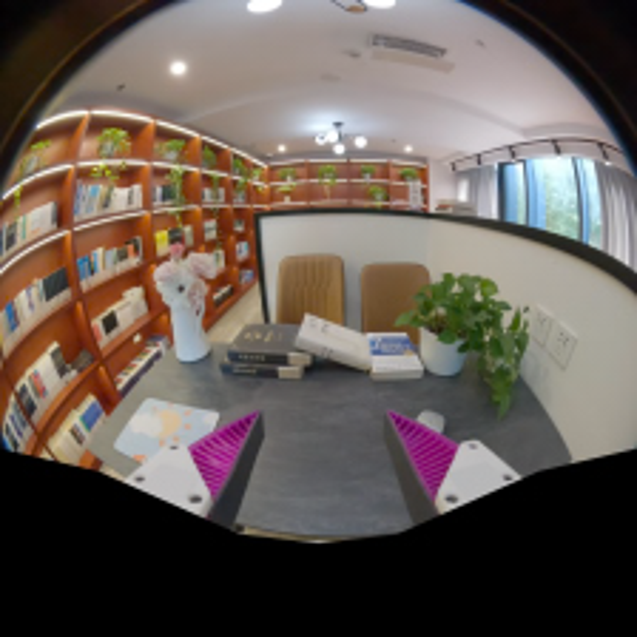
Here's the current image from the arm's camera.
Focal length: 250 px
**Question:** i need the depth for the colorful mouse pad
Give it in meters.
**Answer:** Estimated at 0.462 m.

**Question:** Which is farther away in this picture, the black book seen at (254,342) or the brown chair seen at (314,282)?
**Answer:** The brown chair lies farther out.

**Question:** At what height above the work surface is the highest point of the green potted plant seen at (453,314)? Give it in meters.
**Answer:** It reaches 0.273 m.

